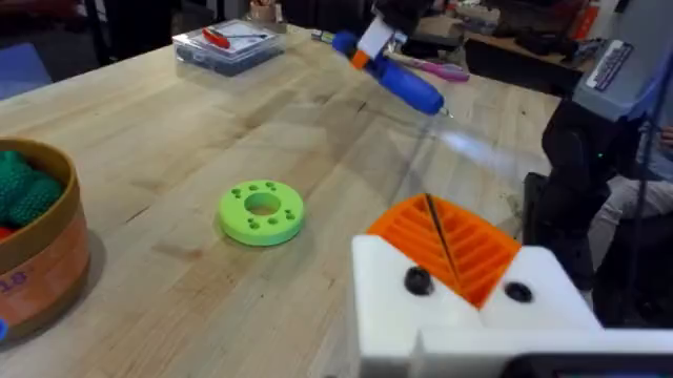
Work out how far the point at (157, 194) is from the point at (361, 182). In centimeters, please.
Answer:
24.0 centimeters
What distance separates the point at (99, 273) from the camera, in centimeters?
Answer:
33.1 centimeters
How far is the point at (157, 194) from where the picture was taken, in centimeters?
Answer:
41.9 centimeters
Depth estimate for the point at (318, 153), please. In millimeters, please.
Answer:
530 millimeters
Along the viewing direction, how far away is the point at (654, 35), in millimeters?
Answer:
318 millimeters
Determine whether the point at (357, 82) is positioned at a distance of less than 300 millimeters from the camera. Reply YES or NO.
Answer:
NO
